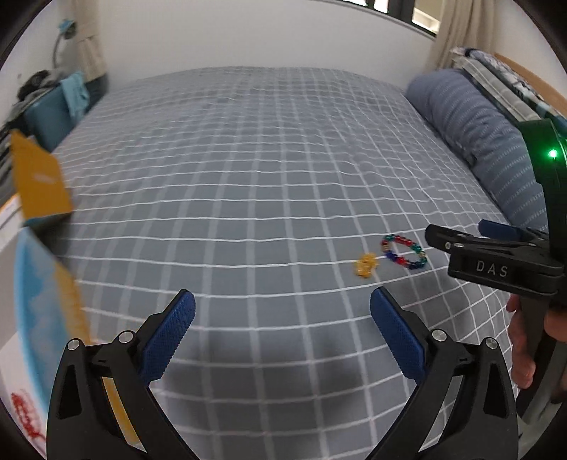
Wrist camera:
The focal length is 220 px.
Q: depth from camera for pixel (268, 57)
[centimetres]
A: 73.6 centimetres
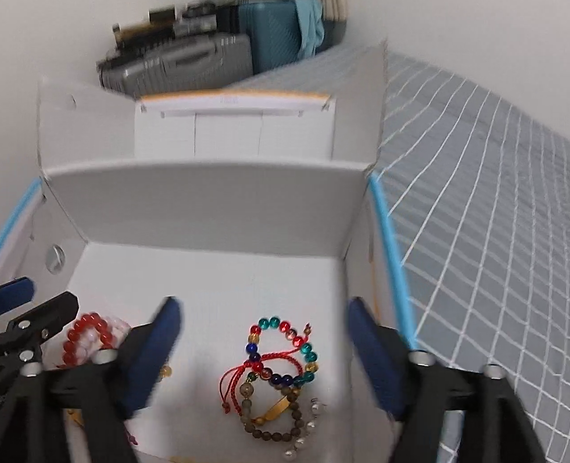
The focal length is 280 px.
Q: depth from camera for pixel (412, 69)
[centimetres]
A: 78.3 centimetres
